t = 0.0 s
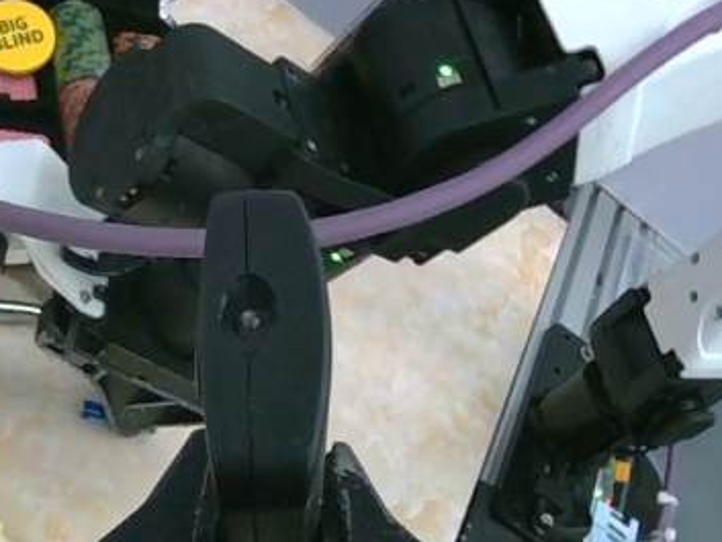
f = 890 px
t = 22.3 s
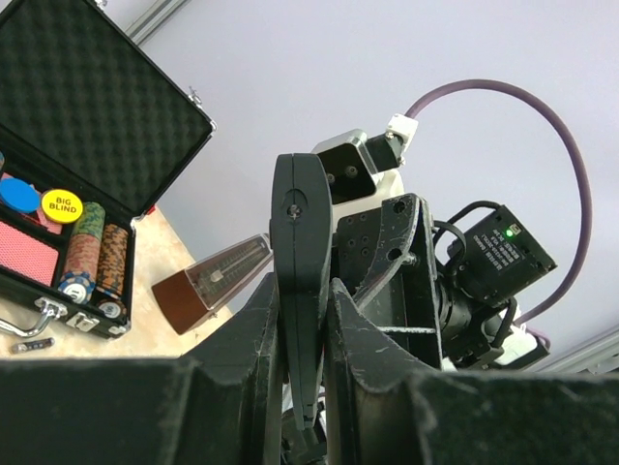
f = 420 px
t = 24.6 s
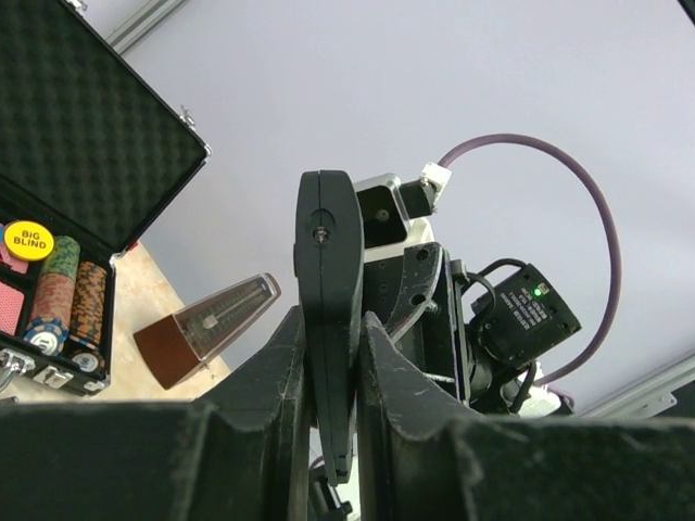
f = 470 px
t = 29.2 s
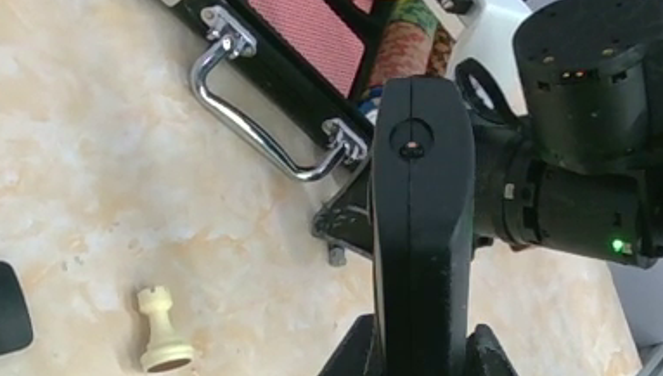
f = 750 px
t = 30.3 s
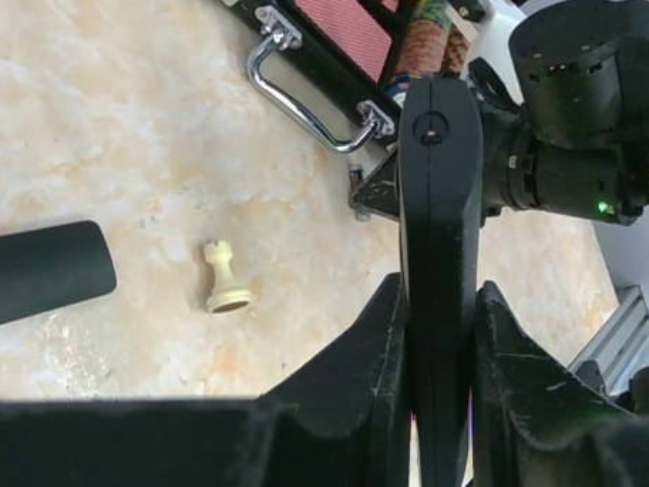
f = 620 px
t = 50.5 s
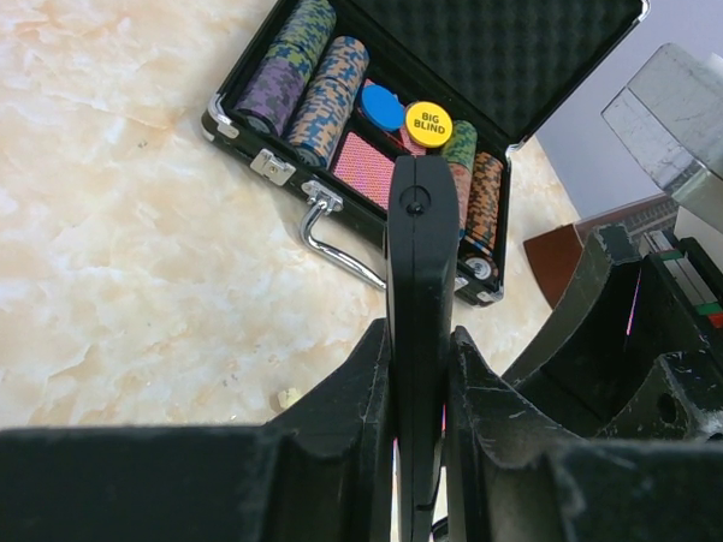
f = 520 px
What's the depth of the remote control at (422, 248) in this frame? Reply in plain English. Depth: 0.095 m.
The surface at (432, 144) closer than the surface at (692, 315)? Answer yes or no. No
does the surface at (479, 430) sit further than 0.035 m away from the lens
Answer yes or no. Yes
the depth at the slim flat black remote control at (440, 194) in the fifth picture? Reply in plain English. About 0.096 m from the camera.
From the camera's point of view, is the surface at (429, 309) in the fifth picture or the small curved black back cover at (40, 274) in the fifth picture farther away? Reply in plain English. The farther one is the small curved black back cover at (40, 274) in the fifth picture.
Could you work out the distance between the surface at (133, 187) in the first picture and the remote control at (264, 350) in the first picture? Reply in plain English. Close to 0.198 m.
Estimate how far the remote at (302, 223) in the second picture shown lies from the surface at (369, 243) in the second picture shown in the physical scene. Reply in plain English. approx 0.162 m
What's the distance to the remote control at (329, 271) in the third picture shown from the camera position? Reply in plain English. It's roughly 0.097 m from the lens.
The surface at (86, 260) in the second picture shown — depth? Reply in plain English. Roughly 0.521 m from the viewpoint.
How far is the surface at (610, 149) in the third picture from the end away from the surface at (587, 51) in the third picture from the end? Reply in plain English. 0.044 m
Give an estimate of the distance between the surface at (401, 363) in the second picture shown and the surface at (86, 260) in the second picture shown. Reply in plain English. Close to 0.535 m.
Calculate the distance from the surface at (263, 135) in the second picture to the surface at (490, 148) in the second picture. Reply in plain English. That's roughly 0.438 m.
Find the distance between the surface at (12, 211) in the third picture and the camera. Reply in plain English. That's 0.535 m.
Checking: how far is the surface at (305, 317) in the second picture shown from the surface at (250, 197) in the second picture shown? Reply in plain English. About 0.786 m, straight-line.
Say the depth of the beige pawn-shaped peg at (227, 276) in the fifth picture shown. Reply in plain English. Its depth is about 0.364 m.
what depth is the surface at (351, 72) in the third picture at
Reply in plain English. I'd estimate 0.807 m.
